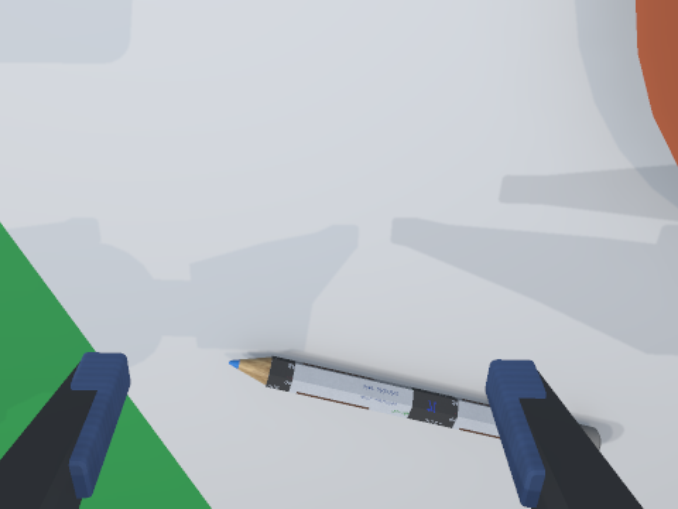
camera-to-spot at (65,2) distance	16.3 cm.
the pencil at (376,395) camera range	21.5 cm.
estimated depth of the spot at (674,352)	21.6 cm.
viewer distance to the spot at (421,373)	22.2 cm.
Euclidean the spot at (372,393)–the spot at (510,231)	6.7 cm.
the spot at (372,393) depth value	21.5 cm.
